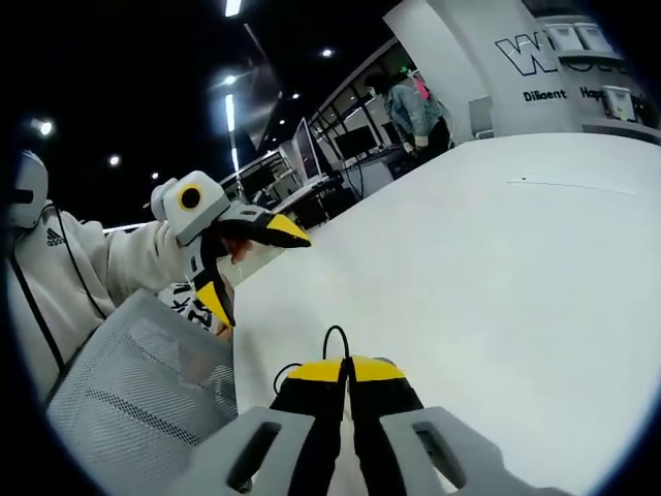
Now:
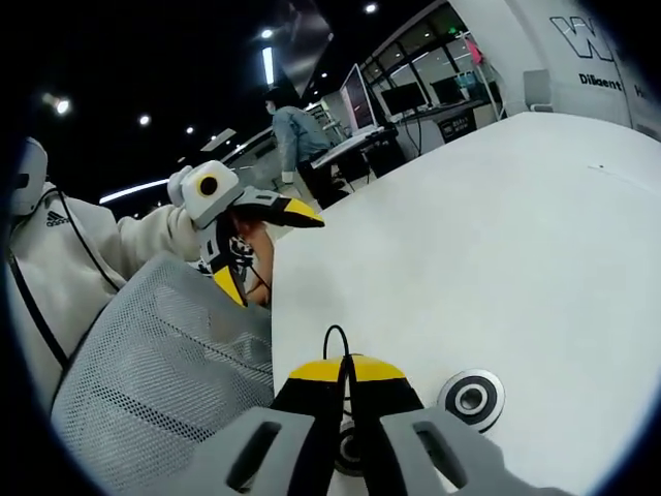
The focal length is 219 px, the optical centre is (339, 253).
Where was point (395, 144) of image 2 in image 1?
[342, 190]
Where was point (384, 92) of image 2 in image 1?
[338, 137]
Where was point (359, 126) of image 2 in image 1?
[309, 176]
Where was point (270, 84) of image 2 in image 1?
[230, 131]
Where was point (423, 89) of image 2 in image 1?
[376, 131]
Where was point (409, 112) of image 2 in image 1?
[361, 155]
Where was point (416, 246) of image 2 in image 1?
[346, 280]
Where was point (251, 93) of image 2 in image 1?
[213, 140]
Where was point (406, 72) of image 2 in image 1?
[359, 115]
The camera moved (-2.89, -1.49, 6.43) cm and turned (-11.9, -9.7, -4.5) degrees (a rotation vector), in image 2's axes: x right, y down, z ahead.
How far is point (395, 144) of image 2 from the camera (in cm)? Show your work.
Match in image 1: (342, 190)
Lens distortion: too large to triangulate
Depth by eye: about 77.5 cm
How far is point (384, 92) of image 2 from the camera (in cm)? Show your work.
Match in image 1: (338, 137)
Lens distortion: too large to triangulate
Depth by eye: about 201.7 cm
